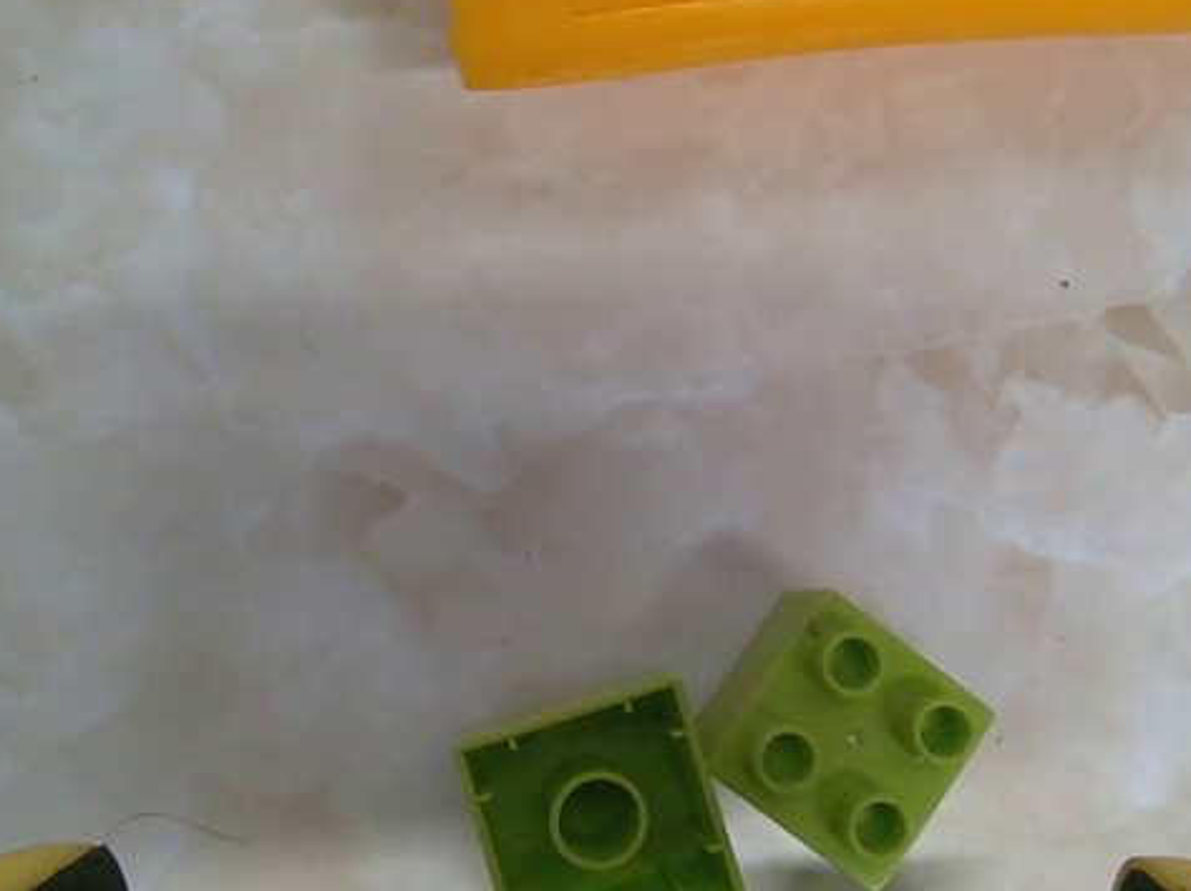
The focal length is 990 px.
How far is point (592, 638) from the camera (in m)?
0.16
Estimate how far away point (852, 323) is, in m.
0.16
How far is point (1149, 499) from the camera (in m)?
0.17
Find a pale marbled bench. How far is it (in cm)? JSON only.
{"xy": [195, 431], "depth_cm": 15.0}
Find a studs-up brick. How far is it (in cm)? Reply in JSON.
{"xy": [847, 736], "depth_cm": 14.0}
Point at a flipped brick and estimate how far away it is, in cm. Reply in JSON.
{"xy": [600, 821], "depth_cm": 14.0}
